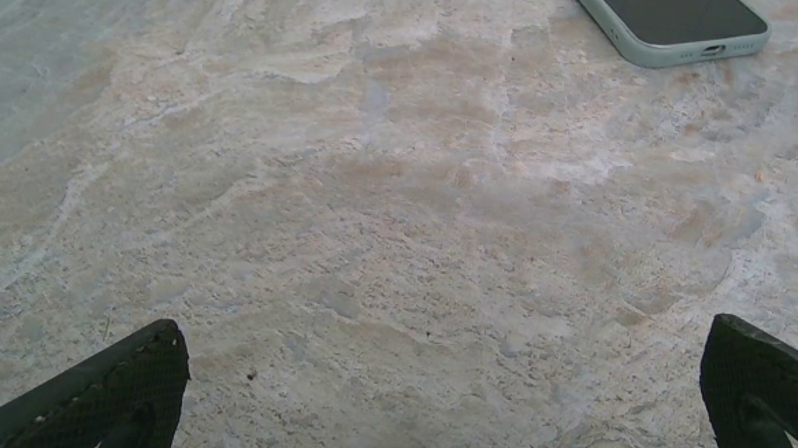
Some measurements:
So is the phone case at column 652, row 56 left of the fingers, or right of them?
Right
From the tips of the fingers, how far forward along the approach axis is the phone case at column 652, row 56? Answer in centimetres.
15.7 centimetres
